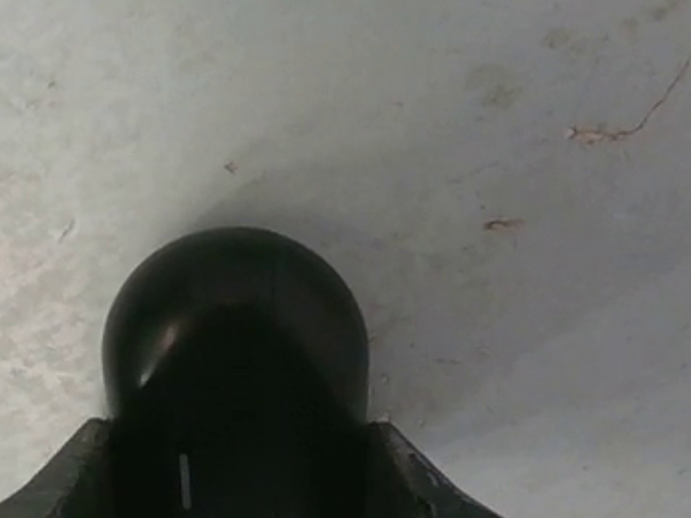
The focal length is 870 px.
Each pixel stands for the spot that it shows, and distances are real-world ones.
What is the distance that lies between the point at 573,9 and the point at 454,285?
0.04 metres

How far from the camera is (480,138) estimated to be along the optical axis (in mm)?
133

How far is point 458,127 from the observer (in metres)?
0.13

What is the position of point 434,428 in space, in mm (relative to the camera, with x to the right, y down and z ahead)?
(15, 29, 150)

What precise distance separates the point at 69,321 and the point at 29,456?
0.03 m

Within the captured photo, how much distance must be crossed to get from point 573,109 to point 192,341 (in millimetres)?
64

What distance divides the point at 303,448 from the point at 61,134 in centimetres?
5.8

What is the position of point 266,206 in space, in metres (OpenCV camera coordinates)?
(-0.012, -0.008, 0.133)

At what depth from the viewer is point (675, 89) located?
133 mm

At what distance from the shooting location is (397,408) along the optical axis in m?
0.15

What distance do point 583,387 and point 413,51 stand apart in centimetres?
6.3

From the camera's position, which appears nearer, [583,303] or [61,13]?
[61,13]

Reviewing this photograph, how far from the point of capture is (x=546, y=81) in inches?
5.14

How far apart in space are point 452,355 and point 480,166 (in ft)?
0.10

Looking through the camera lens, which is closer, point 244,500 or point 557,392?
point 244,500

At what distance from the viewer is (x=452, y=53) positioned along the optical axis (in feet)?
0.42

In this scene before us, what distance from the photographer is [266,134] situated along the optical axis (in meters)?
0.13

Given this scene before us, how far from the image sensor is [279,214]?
0.13 m

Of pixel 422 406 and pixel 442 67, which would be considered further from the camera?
pixel 422 406

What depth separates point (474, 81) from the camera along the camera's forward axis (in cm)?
13.0

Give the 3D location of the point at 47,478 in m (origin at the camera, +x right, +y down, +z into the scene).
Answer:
(-0.039, 0.029, 0.108)
